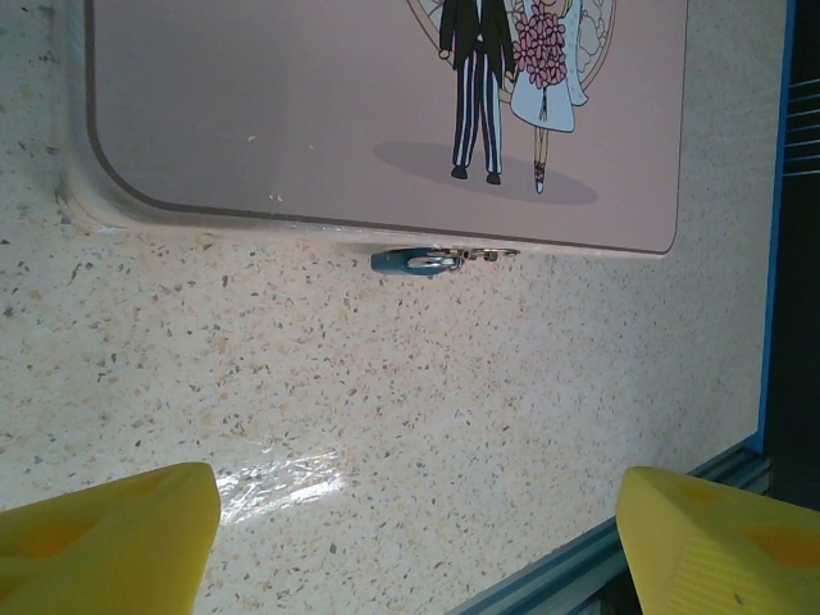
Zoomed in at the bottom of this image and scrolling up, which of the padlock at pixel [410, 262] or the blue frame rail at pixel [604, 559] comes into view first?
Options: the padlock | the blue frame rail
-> the blue frame rail
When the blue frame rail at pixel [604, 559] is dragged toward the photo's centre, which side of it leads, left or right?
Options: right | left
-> left
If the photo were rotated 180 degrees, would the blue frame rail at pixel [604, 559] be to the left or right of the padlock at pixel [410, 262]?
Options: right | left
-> left
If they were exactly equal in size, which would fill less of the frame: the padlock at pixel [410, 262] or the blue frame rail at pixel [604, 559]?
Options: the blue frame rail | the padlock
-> the blue frame rail
